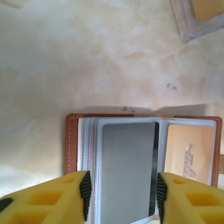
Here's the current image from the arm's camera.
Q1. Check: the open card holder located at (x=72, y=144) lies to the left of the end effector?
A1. Yep.

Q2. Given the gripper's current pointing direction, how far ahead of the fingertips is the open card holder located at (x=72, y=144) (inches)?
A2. 1.6 in more.

